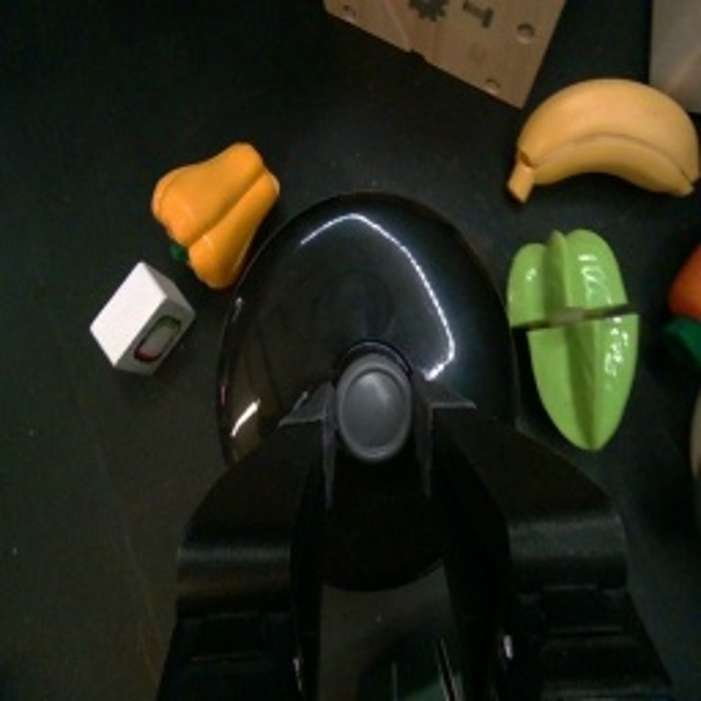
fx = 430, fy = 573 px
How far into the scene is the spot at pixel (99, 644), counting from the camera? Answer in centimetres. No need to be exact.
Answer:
about 22 cm
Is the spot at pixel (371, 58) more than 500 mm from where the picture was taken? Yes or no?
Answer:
no
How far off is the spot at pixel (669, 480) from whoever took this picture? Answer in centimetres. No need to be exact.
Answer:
about 21 cm
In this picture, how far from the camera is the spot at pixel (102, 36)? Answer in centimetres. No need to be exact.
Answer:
about 27 cm
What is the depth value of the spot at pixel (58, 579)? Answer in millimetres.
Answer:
about 226 mm
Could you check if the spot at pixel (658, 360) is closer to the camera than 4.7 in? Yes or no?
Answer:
no
